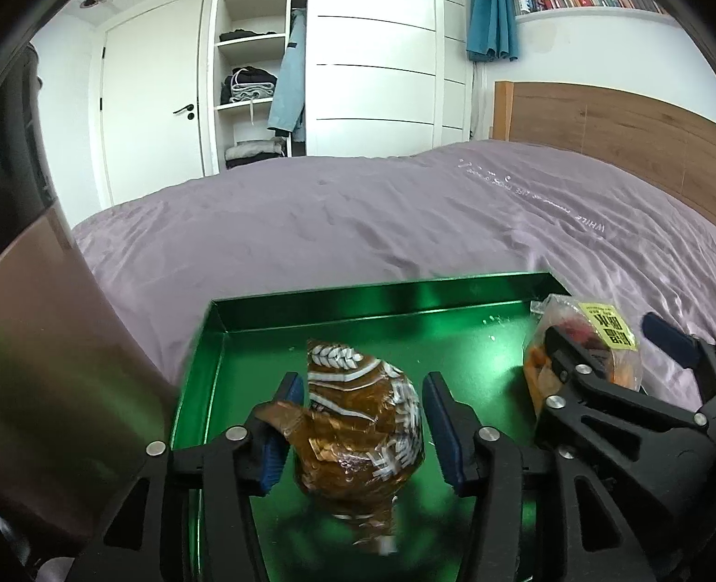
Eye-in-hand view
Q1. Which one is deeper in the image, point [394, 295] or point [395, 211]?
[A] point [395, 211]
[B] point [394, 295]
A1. A

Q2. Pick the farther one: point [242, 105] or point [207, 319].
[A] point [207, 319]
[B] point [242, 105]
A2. B

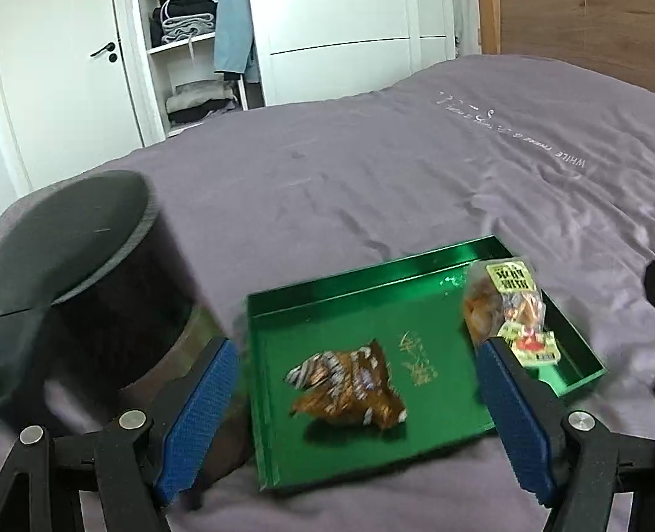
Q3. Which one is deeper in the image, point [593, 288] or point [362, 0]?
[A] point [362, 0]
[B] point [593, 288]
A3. A

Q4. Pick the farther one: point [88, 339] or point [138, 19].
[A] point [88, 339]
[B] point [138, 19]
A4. B

